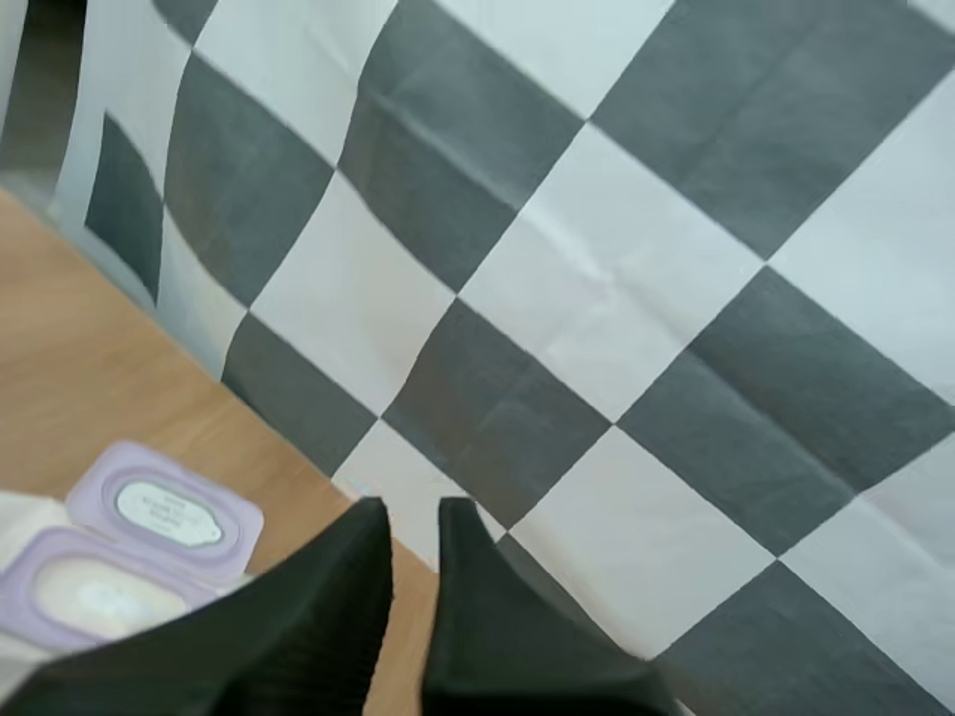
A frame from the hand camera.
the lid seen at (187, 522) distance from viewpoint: 13.3 in.
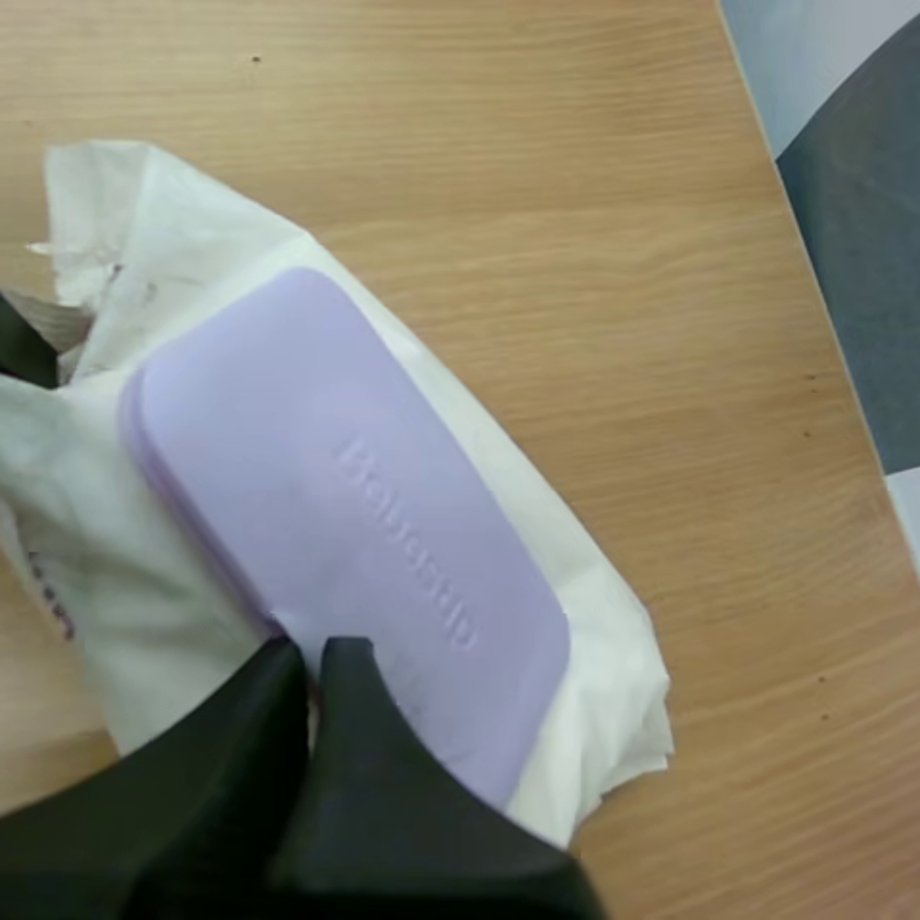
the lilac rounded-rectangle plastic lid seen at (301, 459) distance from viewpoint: 5.1 in.
